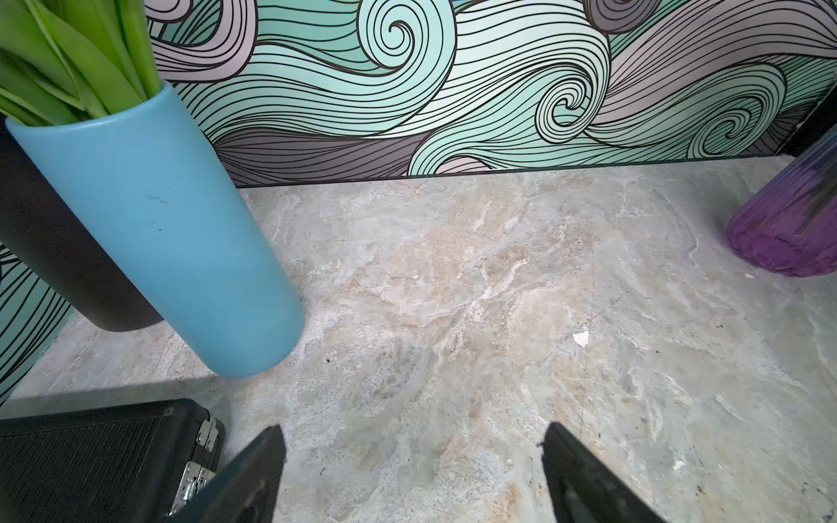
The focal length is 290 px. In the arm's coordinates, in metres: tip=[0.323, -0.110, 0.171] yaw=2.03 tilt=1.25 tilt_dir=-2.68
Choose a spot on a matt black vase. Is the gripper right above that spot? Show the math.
Matt black vase: at (74, 269)
Where the gripper would land: (414, 512)
Error right in the picture ≈ -0.303 m
Error up in the picture ≈ 0.151 m
Picture right, in the arm's axes = (cos(yaw), sin(yaw)) = (cos(2.03), sin(2.03)) = (-0.443, 0.896)
Picture up, in the arm's axes = (-sin(yaw), cos(yaw)) = (-0.896, -0.443)
Move = error right · picture right + error up · picture up = -0.303 · (-0.443, 0.896) + 0.151 · (-0.896, -0.443) = (-0.001, -0.338) m
New position = tip + move = (0.323, -0.110) + (-0.001, -0.338) = (0.322, -0.448) m
Length of the move = √((-0.001)² + (-0.338)²) = 0.338 m
Lined up (within 0.02 m)? 0.338 ≥ 0.02, so no
